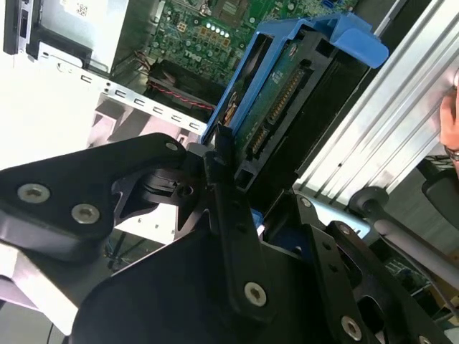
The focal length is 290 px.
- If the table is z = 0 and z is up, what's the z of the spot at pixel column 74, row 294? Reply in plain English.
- Its height is 17.6 in.
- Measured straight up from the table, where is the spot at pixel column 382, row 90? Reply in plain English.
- Its height is 0.0 in.
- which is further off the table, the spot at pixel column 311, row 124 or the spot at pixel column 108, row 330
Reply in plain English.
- It's the spot at pixel column 108, row 330.
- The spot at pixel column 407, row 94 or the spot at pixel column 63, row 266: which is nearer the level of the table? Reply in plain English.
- The spot at pixel column 407, row 94 is lower.
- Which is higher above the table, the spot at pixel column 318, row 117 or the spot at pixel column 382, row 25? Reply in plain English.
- The spot at pixel column 318, row 117 is higher.
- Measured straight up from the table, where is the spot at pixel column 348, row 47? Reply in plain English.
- Its height is 14.9 in.
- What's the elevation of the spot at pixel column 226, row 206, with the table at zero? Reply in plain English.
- It's 16.4 in up.
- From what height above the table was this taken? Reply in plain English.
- It's 19.0 in up.
